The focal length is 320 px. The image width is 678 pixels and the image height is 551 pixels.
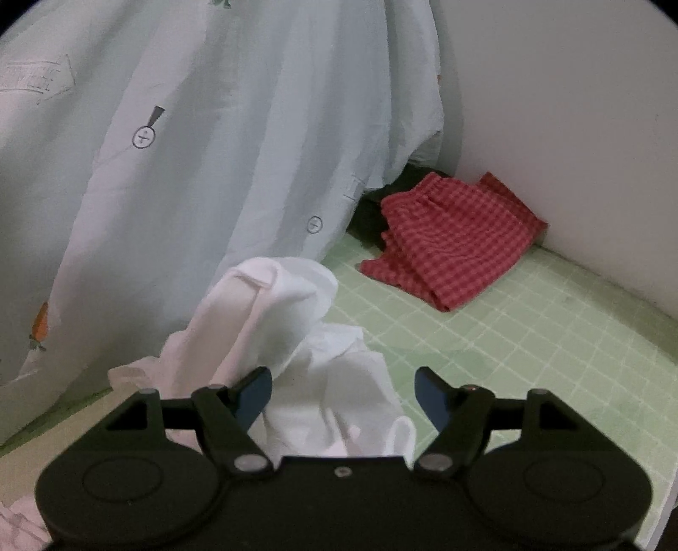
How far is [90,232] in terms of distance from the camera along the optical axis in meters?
0.260

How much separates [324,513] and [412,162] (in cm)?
58.6

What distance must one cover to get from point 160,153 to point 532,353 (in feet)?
1.618

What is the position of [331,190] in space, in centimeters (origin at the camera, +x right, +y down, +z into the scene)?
(-2.3, -15.6, 46.3)

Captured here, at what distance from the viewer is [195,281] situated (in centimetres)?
39.4

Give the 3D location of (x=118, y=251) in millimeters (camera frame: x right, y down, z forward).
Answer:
(-267, -48, 295)

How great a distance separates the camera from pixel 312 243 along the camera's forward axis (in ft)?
1.611

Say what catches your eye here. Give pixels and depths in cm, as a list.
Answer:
- pale printed sheet [191,127]: 29.2 cm
- folded red checked garment [454,242]: 45.5 cm
- green grid mat [530,339]: 34.6 cm

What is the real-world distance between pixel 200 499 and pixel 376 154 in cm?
52.0

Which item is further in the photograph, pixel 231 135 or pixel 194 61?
pixel 231 135

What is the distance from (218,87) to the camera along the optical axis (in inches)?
11.35

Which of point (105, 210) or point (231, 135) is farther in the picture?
point (231, 135)

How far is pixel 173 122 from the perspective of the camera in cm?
27.3

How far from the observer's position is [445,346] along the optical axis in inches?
14.20

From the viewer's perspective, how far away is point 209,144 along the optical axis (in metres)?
0.319

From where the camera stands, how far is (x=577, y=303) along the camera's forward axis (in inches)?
14.89

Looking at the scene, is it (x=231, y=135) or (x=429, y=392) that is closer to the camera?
(x=429, y=392)

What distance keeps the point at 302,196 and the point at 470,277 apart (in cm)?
26.4
